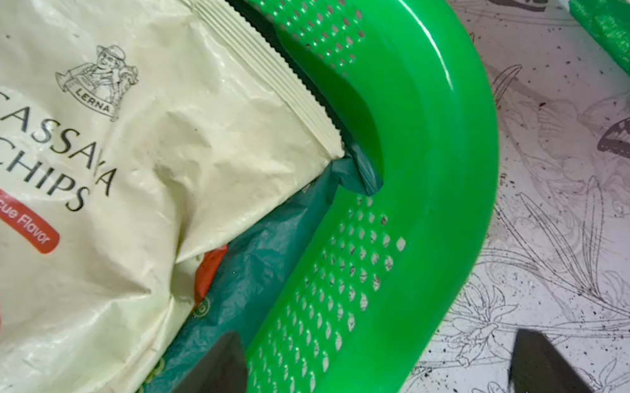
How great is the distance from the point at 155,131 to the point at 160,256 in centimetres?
4.9

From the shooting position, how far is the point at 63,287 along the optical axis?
19.6 centimetres

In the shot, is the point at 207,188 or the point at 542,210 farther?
the point at 542,210

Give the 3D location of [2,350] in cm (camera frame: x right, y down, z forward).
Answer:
(-11.4, 5.1, 19.2)

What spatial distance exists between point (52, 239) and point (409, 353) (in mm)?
155

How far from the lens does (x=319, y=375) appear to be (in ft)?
0.498

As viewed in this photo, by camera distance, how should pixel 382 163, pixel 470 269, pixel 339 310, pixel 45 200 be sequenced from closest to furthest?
pixel 470 269 → pixel 339 310 → pixel 382 163 → pixel 45 200

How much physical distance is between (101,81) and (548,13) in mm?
222

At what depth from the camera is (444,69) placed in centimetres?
12.3

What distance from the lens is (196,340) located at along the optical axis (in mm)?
208

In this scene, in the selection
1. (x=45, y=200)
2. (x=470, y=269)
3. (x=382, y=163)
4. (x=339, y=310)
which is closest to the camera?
(x=470, y=269)

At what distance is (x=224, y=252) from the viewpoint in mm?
207

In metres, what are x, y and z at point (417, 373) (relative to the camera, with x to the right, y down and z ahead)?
(0.056, 0.086, 0.238)

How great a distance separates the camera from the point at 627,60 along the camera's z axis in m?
0.191

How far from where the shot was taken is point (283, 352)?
0.186m

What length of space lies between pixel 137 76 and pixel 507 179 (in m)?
0.186

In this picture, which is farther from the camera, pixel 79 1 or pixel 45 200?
pixel 45 200

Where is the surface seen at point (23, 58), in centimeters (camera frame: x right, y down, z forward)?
(-11.2, -5.2, 18.0)

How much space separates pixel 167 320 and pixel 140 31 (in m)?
0.113

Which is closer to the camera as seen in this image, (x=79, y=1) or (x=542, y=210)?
(x=79, y=1)

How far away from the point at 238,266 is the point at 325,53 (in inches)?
3.76

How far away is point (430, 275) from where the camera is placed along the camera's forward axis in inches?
5.25

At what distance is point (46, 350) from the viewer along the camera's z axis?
0.631 ft
